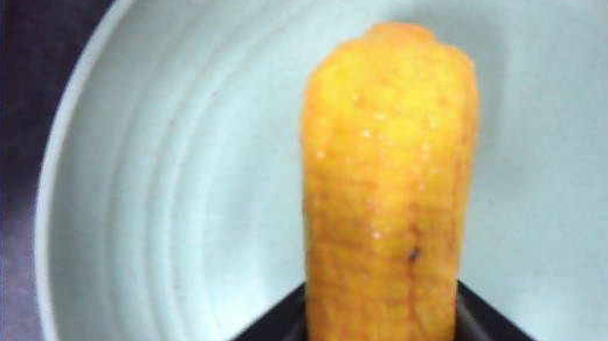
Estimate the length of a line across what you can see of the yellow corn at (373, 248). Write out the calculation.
Actual size ≈ 3.2 cm
Edges: (306, 248), (460, 248)
Size in pixels = 460 - 306 = 154 px
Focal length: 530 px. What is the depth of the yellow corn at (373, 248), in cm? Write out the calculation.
Depth = focal length × actual size / size in pixels = 530 × 3.2 / 154 = 11.0 cm
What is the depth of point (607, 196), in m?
0.146
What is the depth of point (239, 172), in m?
0.146
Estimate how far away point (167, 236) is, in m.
0.146
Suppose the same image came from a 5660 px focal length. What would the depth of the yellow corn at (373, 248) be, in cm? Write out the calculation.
Depth = focal length × actual size / size in pixels = 5660 × 3.2 / 154 = 117.6 cm
